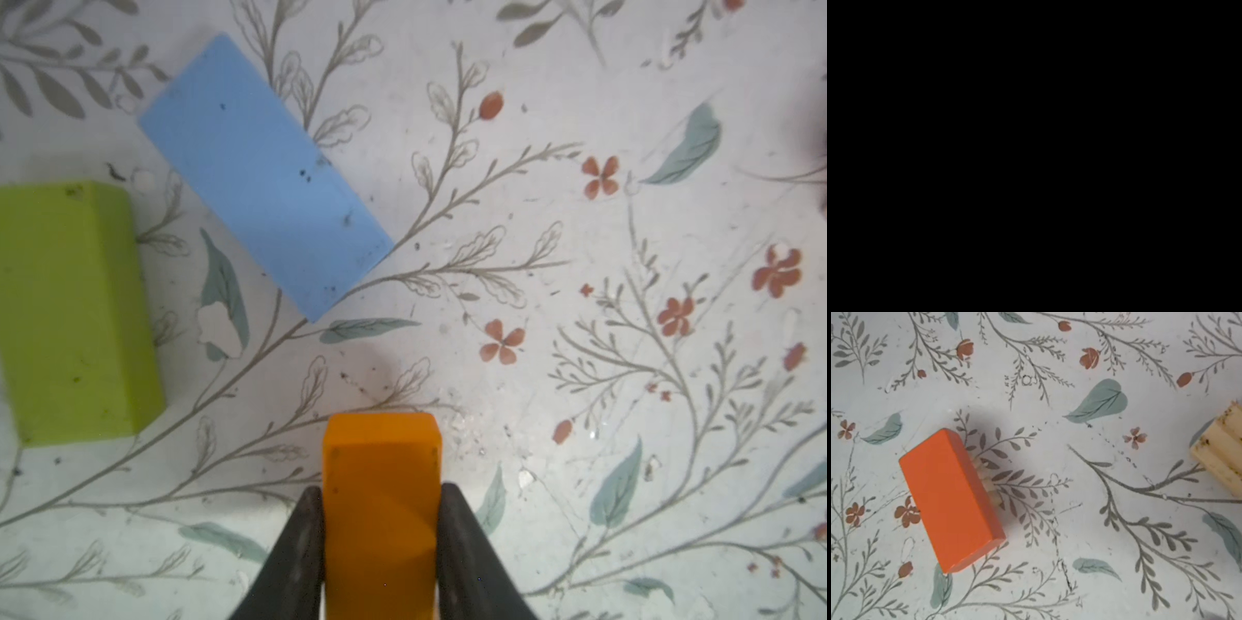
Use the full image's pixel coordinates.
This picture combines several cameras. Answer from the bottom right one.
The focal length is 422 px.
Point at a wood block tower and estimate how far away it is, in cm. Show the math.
Location: (952, 498)
Edges: (927, 438), (976, 560)
Size in pixels = √((976 - 927)² + (560 - 438)²) = 131 px
Actual size ≈ 6.2 cm
Distance from the camera = focal length · actual size / size in pixels = 422 · 6.2 / 131 = 20.0 cm
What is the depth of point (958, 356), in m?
0.25
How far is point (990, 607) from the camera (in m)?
0.22
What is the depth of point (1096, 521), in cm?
21.3
